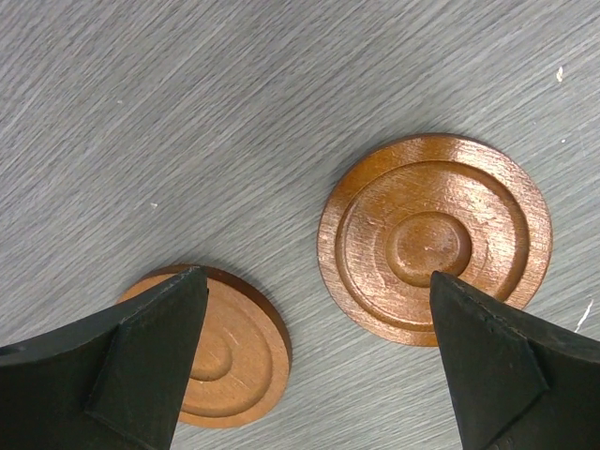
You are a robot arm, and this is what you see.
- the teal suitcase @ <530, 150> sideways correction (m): teal suitcase not visible
